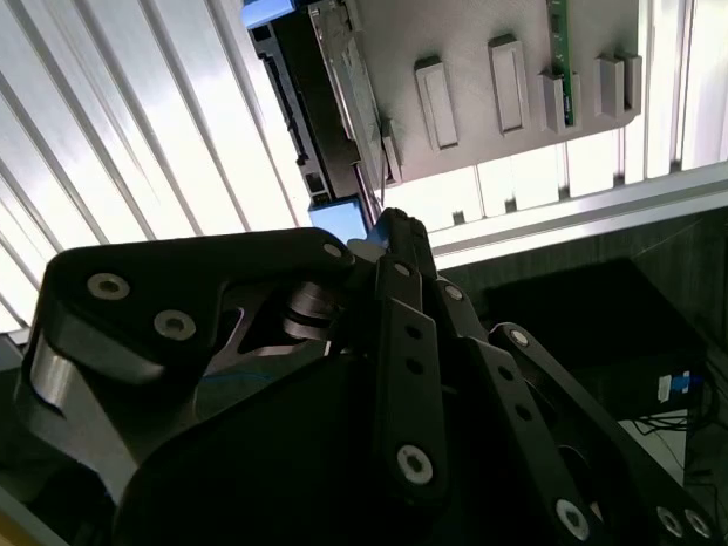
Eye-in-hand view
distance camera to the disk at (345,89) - 6.9in.
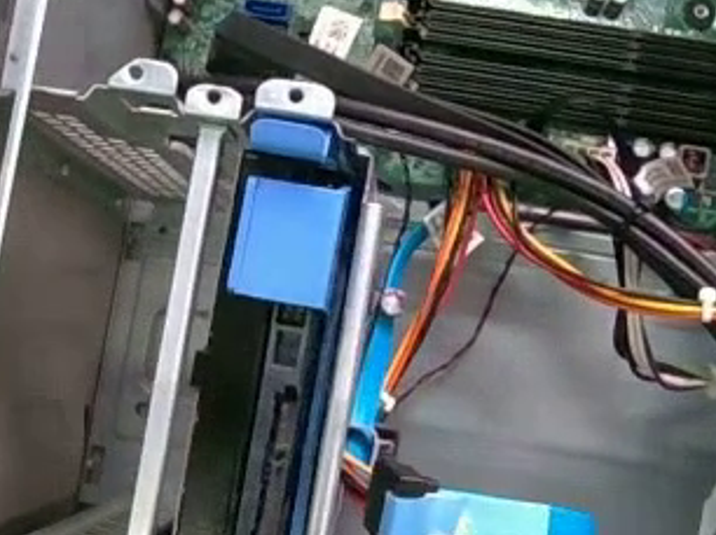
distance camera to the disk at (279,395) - 8.0in.
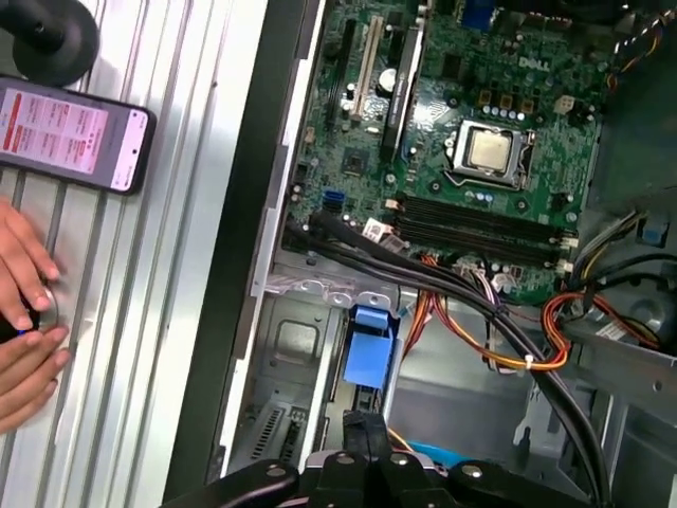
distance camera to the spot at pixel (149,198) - 15.1in.
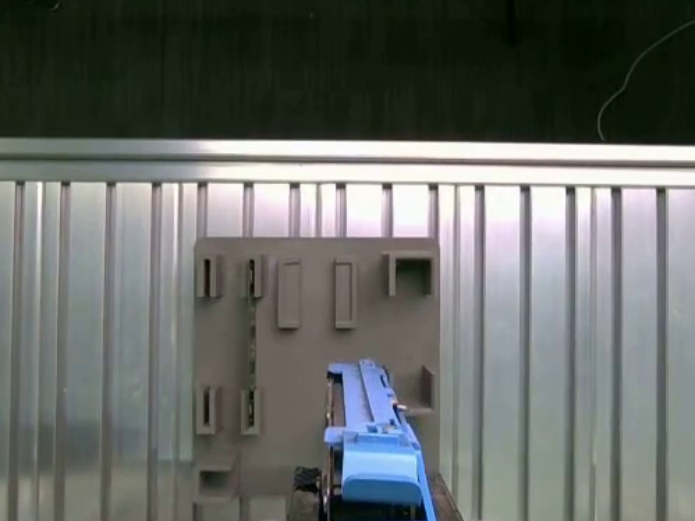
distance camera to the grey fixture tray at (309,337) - 18.0in.
